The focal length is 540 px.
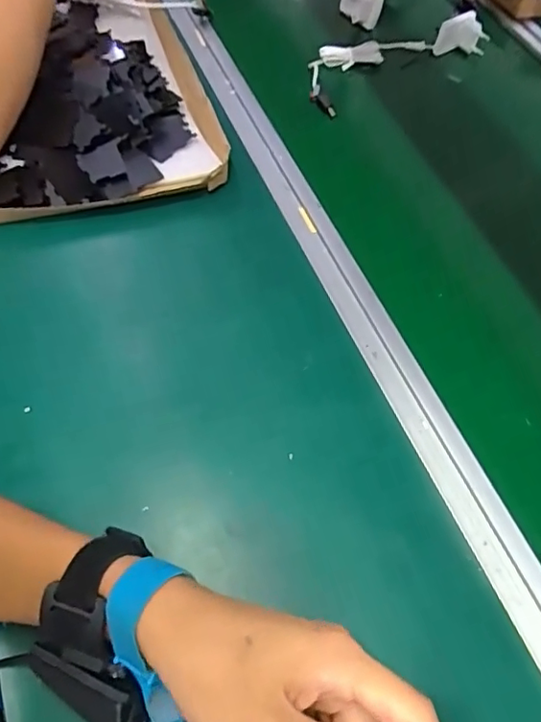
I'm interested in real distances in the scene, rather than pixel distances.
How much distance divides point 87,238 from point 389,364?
29.2cm

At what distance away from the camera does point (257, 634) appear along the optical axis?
22.1 centimetres

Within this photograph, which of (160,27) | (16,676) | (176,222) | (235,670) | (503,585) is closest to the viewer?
(235,670)

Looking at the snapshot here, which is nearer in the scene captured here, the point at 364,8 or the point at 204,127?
the point at 204,127

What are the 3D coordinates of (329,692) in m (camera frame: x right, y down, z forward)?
(0.024, 0.136, 0.211)

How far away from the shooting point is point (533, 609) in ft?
1.12

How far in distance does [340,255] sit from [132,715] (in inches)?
15.38

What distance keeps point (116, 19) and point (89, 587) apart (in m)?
0.66

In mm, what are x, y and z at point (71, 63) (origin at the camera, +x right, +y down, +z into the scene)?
(-201, -301, 593)

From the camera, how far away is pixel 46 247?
19.61 inches

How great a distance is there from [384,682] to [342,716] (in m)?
0.03

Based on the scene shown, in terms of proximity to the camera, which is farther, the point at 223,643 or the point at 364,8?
the point at 364,8

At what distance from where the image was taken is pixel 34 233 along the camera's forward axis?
503mm

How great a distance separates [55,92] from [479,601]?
0.58 meters

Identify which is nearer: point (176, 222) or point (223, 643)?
point (223, 643)

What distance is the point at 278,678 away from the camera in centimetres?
20.9

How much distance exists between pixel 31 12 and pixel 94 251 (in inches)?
8.36

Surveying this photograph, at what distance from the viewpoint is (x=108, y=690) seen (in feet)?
0.84

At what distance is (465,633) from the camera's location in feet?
1.04

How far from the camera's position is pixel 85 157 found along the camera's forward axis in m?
0.52

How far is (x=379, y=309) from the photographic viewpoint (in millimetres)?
485

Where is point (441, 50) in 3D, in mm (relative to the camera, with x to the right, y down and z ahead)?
(228, -405, 735)

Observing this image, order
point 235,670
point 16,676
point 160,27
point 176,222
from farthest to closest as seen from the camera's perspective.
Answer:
point 160,27 > point 176,222 > point 16,676 > point 235,670
